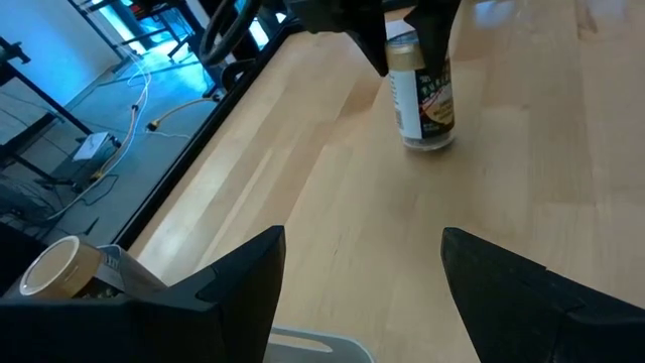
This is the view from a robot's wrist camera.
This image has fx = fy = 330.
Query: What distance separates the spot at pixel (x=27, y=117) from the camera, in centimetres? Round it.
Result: 324
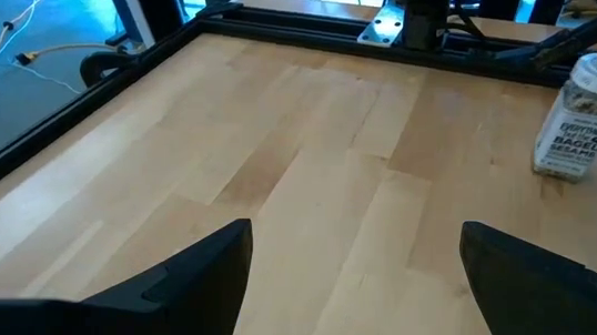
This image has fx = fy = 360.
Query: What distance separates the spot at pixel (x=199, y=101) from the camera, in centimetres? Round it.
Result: 48
